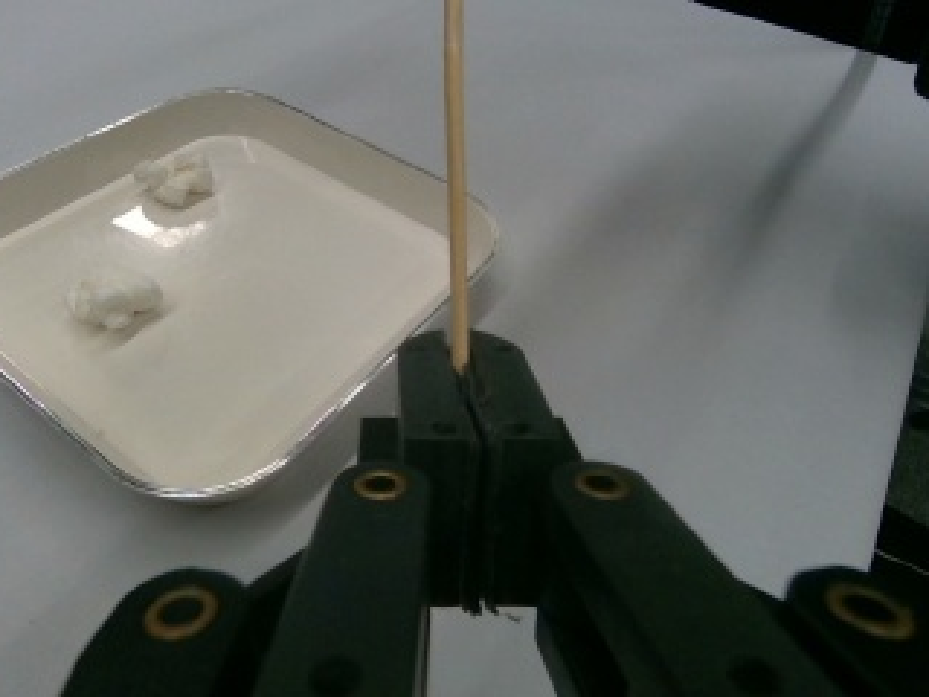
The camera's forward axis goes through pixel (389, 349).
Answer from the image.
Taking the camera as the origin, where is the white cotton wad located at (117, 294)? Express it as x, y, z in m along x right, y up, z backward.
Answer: (-0.081, 0.016, -0.186)
